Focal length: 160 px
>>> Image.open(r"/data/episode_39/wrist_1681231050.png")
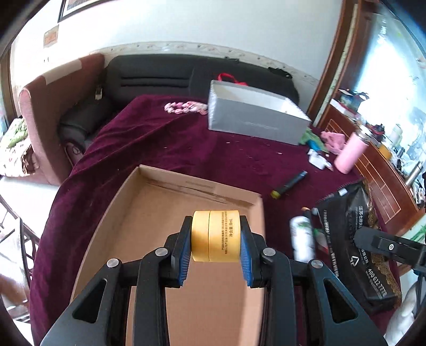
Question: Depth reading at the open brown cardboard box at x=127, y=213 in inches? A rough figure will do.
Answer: About 8 inches.

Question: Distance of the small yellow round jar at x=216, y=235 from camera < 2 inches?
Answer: No.

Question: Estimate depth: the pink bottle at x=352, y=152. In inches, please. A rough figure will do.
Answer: About 15 inches.

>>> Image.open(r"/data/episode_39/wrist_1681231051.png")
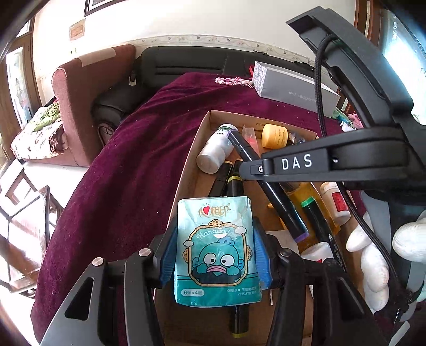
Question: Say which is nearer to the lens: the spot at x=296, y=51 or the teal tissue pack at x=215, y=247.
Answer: The teal tissue pack at x=215, y=247.

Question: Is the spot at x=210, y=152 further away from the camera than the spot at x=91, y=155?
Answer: No.

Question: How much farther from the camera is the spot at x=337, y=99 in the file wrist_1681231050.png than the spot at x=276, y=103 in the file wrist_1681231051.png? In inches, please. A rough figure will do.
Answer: 22 inches.

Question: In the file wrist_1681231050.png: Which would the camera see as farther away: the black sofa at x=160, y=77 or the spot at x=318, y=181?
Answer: The black sofa at x=160, y=77.

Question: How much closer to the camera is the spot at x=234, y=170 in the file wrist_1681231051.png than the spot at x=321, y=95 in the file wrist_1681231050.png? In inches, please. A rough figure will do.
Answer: 41 inches.

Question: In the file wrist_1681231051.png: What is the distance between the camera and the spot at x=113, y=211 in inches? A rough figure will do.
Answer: About 6 inches.

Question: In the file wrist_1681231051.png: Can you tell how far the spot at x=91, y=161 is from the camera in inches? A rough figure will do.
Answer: About 40 inches.

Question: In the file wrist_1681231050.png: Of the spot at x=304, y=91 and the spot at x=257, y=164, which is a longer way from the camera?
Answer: The spot at x=304, y=91.

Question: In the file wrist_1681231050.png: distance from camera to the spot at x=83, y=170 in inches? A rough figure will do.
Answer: About 9 inches.

